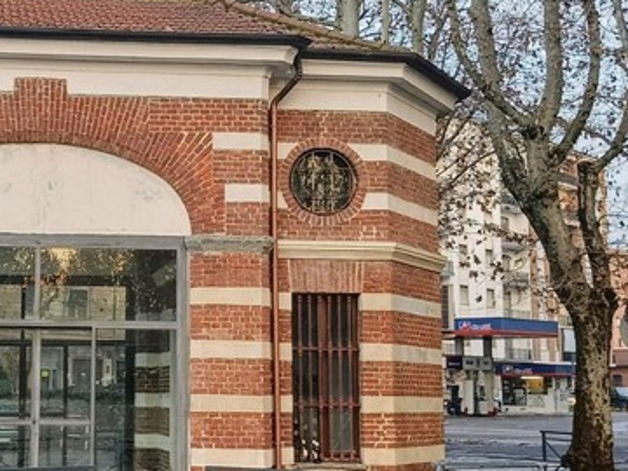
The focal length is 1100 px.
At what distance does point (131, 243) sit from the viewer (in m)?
12.6

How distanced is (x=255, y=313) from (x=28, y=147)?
321 cm

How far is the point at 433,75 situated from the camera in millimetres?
14309

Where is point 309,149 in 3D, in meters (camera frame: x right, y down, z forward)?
(-0.06, -1.05, 13.49)

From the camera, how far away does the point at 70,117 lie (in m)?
12.4

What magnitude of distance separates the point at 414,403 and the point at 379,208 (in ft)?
8.13

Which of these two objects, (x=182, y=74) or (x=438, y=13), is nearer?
(x=182, y=74)

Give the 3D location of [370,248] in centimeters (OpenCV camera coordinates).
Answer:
(68, 16, 1332)

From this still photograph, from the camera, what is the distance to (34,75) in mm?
12412

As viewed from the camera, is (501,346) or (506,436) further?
(501,346)

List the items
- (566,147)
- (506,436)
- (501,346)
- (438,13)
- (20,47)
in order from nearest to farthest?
1. (20,47)
2. (566,147)
3. (438,13)
4. (506,436)
5. (501,346)

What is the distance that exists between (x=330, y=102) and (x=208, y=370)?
12.1 feet

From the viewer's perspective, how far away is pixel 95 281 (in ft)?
41.1

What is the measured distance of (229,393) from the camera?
12273mm

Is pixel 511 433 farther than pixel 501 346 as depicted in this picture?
No

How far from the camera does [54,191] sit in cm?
1241

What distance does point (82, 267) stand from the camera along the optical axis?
41.0 feet

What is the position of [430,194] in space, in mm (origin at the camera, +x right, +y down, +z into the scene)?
(1538, -543, 14802)

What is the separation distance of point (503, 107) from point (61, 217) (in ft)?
21.6

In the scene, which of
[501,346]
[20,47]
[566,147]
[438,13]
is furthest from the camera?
[501,346]

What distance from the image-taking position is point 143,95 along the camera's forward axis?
41.5 feet

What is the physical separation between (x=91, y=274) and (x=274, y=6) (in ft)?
42.9

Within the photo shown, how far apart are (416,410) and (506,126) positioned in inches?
207
